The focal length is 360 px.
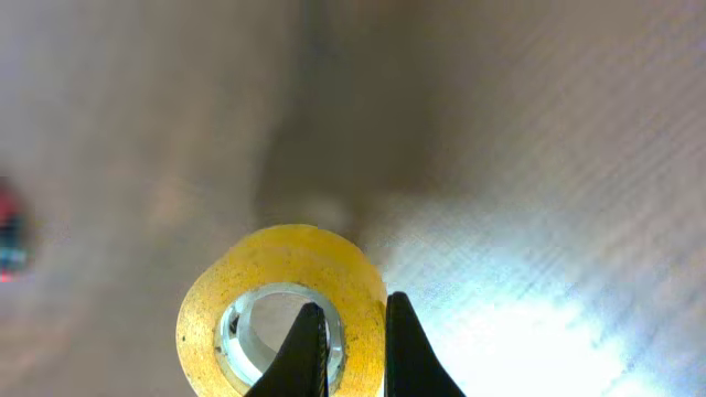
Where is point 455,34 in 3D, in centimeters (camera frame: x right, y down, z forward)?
(3.3, -5.2, 11.3)

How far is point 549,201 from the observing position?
115 millimetres

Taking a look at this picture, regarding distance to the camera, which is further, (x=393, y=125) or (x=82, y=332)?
(x=82, y=332)

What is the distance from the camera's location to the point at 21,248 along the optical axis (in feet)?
0.555

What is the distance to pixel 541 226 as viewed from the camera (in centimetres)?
11.7

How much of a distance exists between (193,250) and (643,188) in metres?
0.162

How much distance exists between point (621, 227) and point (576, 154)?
27 mm

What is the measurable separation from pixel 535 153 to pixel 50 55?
0.192 m

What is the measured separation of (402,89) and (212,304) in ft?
0.287

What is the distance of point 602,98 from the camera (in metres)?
0.107

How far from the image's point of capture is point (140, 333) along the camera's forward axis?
162 millimetres

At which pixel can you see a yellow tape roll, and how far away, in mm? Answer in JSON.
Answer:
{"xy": [280, 320], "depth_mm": 145}

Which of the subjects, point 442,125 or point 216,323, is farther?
point 442,125

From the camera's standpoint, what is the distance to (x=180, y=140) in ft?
0.462

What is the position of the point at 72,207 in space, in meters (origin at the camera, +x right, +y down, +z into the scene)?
(-0.124, 0.005, 0.158)

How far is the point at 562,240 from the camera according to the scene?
0.117 metres

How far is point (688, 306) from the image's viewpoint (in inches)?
4.40

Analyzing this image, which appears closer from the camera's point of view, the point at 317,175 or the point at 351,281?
the point at 351,281
